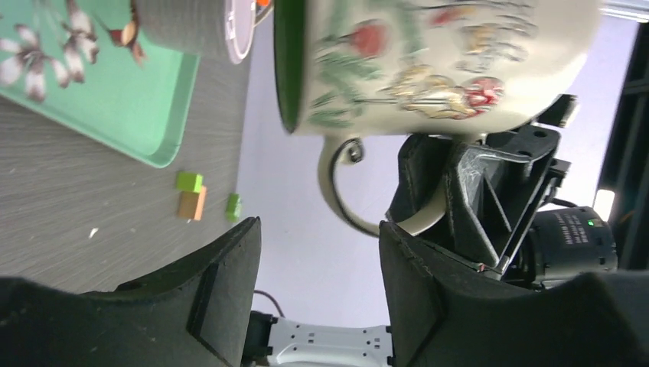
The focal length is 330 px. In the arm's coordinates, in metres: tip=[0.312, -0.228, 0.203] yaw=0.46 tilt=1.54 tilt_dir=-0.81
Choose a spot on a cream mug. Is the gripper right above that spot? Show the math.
Cream mug: pixel (438, 78)
Where the gripper would land: left of the picture
Gap right in the picture ≈ 0.069 m
Gap up in the picture ≈ -0.003 m
Picture right, in the arm's axes = (cos(yaw), sin(yaw)) = (cos(0.46), sin(0.46)) = (0.896, 0.444)
Picture up, in the arm's axes = (-sin(yaw), cos(yaw)) = (-0.444, 0.896)
Move = gap right · picture right + gap up · picture up = 0.069 · (0.896, 0.444) + (-0.003) · (-0.444, 0.896) = (0.063, 0.028) m
Target = tip + move = (0.312, -0.228) + (0.063, 0.028) = (0.375, -0.200) m
Distance to move = √(0.063² + 0.028²) = 0.069 m
Lined up (within 0.02 m)? 0.069 ≥ 0.02, so no
